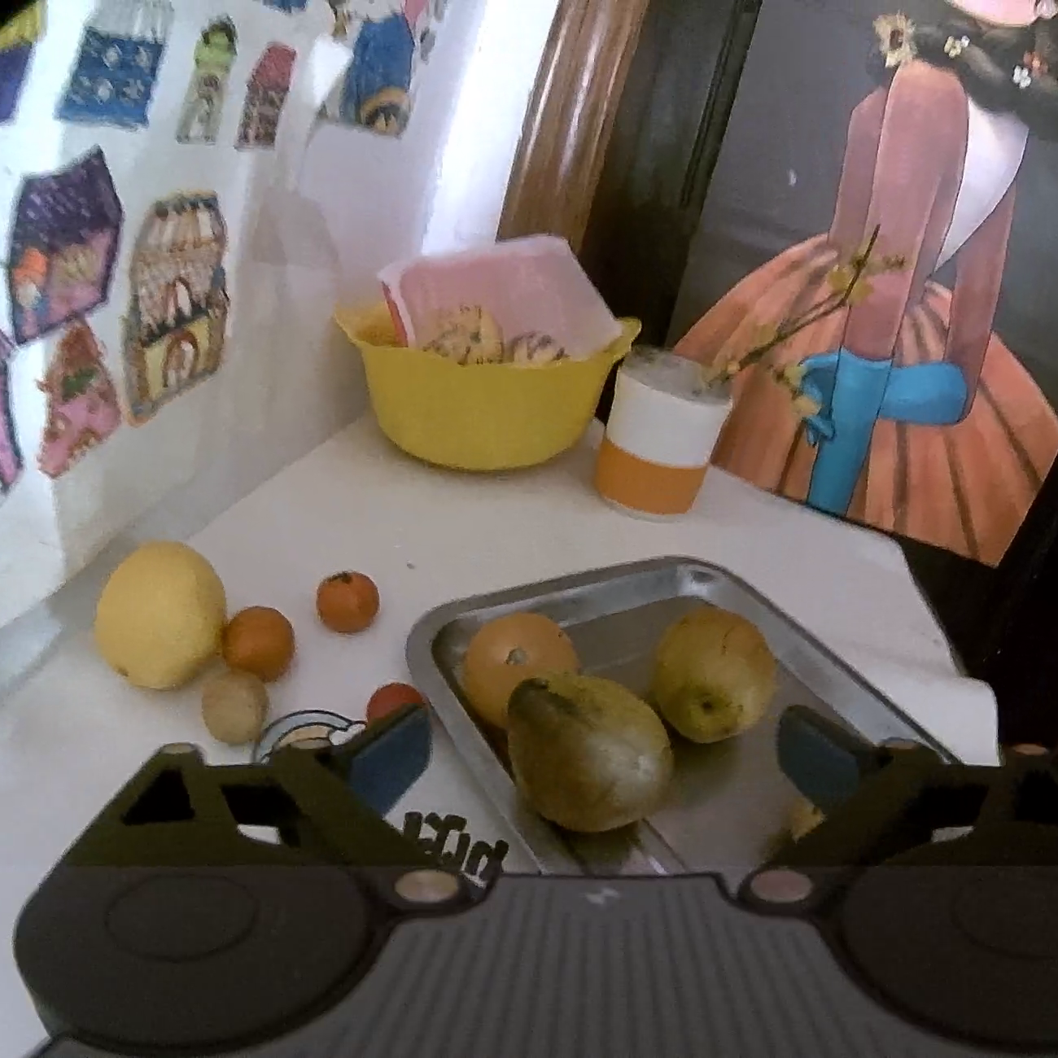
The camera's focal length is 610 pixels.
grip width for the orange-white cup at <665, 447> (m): 0.076
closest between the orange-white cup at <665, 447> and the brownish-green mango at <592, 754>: brownish-green mango
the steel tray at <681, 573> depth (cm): 35.1
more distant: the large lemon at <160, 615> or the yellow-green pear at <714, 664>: yellow-green pear
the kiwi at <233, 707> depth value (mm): 182
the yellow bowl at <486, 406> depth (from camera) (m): 0.357
